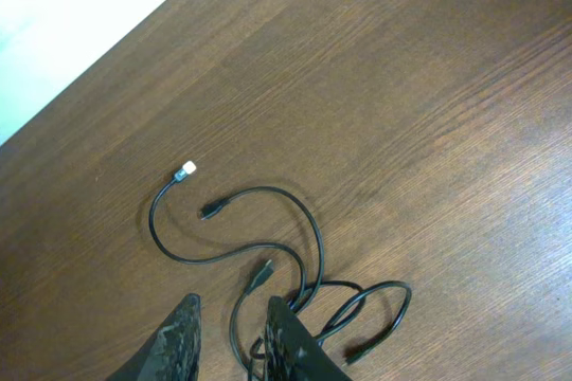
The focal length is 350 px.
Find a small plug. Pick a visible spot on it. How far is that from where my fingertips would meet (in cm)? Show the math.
Where the fingertips would meet: pixel (236, 312), depth ≈ 9.5 cm
Small plug: pixel (262, 275), depth ≈ 41.7 cm
Forward = object depth - fingertip depth = 41.7 - 9.5 = 32.2 cm
Right of the fingertips ≈ 2.8 cm
Down from the fingertips ≈ 6.9 cm
Straight-line distance = √(forward² + right² + down²) = √(32.2² + 2.8² + 6.9²) = 33.0 cm
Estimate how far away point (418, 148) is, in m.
0.399
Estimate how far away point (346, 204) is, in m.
0.412
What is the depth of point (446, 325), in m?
0.366
